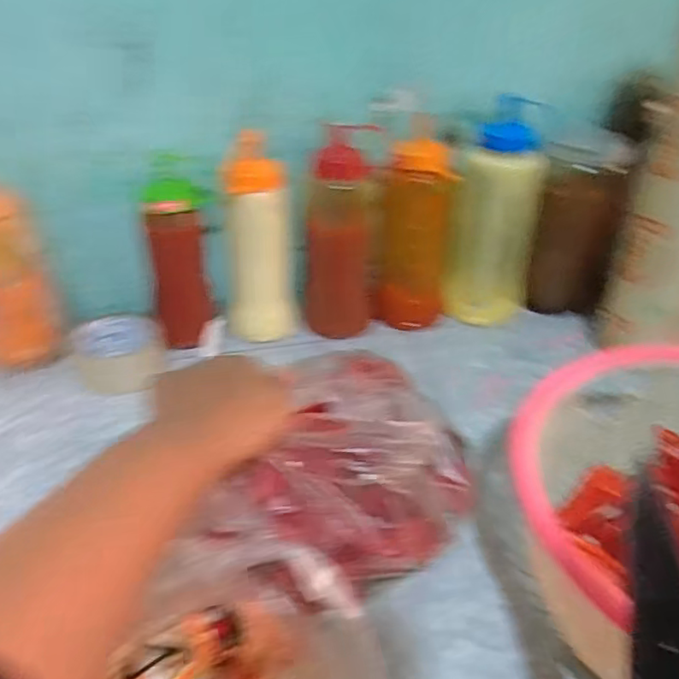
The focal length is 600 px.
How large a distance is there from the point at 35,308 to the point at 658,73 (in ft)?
2.11

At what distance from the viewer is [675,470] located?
1.641 ft

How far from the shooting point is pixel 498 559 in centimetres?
45.7

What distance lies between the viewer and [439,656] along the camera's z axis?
0.39m

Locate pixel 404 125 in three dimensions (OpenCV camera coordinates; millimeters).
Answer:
(69, -225, 632)

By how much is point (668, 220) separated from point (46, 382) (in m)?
0.63

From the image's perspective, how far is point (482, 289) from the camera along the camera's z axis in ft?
2.28

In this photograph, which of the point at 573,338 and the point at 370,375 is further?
the point at 573,338

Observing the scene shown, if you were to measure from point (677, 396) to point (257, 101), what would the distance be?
0.47 meters

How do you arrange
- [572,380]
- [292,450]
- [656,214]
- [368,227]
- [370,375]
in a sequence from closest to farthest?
[292,450]
[572,380]
[370,375]
[656,214]
[368,227]

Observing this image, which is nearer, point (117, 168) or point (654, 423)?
point (654, 423)

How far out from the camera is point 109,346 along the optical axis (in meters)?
0.65

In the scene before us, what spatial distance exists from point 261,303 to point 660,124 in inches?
16.84

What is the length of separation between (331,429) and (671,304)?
1.354 ft

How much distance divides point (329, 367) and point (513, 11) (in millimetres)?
421

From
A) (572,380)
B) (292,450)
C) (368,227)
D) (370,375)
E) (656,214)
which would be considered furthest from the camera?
(368,227)

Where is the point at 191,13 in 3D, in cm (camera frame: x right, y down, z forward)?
(-13.4, -29.7, 54.8)

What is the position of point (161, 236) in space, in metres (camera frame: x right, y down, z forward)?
(-0.185, -0.107, 0.625)

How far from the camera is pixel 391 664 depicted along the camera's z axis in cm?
38.6

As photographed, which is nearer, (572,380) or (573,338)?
(572,380)

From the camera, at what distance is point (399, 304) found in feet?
2.36

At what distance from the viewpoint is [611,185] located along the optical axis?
634 mm

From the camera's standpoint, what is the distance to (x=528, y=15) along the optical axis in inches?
24.68
